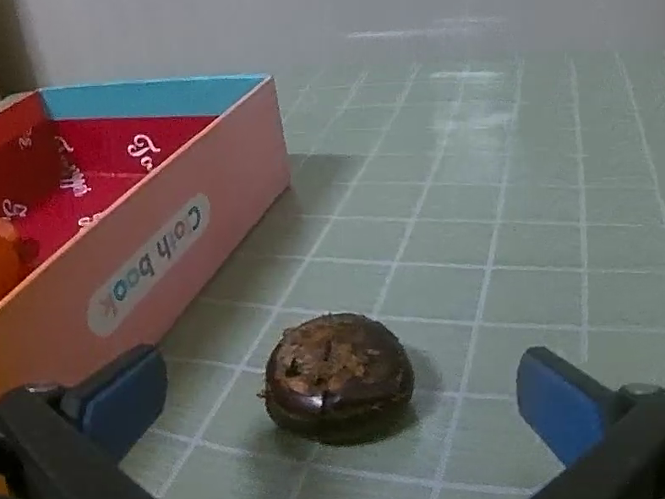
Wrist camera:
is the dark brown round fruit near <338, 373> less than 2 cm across nope
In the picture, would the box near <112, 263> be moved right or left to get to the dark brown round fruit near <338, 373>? right
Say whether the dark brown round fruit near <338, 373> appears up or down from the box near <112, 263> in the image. down
